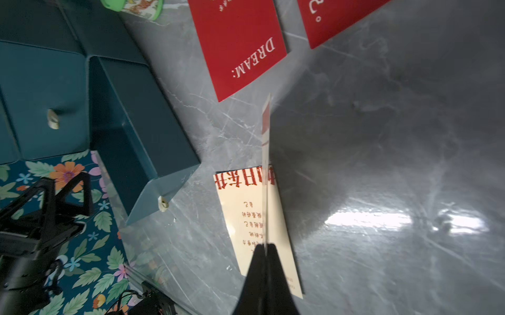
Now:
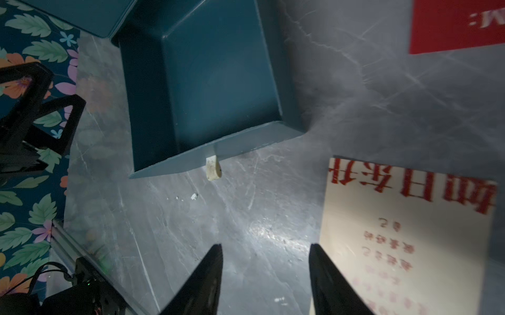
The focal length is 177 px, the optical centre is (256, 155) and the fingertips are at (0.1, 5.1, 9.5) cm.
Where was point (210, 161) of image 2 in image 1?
[160, 200]
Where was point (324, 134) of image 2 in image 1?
[208, 160]
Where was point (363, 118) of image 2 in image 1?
[218, 145]
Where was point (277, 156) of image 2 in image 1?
[196, 181]
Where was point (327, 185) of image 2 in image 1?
[218, 192]
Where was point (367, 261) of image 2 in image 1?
[248, 229]
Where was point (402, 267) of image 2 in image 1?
[260, 227]
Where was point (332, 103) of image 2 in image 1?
[204, 140]
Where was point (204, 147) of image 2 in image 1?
[146, 192]
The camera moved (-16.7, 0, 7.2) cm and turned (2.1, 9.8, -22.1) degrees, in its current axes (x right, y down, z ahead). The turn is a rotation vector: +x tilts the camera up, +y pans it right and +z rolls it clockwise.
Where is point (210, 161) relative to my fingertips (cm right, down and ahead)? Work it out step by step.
In image 1: (160, 200)
Lens distortion: small
Corrected for the turn = (160, 200) rotated by (-2.1, -9.8, 22.1) degrees = (103, 162)
Shift in x = 103 - 210 = -107 px
Pixels from centre = 103 - 256 = -153 px
Depth = (focal length * move right - pixels from centre * move ahead) / shift = (177 * (-16.7) - (-153) * 7.2) / (-107) = (-2955.9 - (-1101.6)) / (-107) = -1854.3 / (-107) = 17.3 cm
Right of the camera = (x - centre x) * depth / focal length = (210 - 256) * 17.3 / 177 = -4.5 cm
Down from the camera = (y - centre y) * depth / focal length = (161 - 155) * 17.3 / 177 = 0.6 cm
From the fingertips = (right, down, depth) - fingertips = (-4.5, 0.6, 17.3) - (0.1, 5.1, 9.5) = (-4.6, -4.5, 7.8) cm
Between the fingers? no
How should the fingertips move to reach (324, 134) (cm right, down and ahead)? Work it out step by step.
In image 1: (208, 160)
Lens distortion: small
Corrected for the turn = (208, 160) rotated by (-2.1, -9.8, 22.1) degrees = (175, 141)
Shift in x = 175 - 324 = -149 px
Pixels from centre = 175 - 256 = -81 px
Depth = (focal length * move right - pixels from centre * move ahead) / shift = (177 * (-16.7) - (-81) * 7.2) / (-149) = (-2955.9 - (-583.2)) / (-149) = -2372.7 / (-149) = 15.9 cm
Right of the camera ~ 6.2 cm
Down from the camera ~ -1.7 cm
From the fingertips = (right, down, depth) - fingertips = (6.2, -1.7, 15.9) - (0.1, 5.1, 9.5) = (6.1, -6.8, 6.4) cm
Between the fingers? no
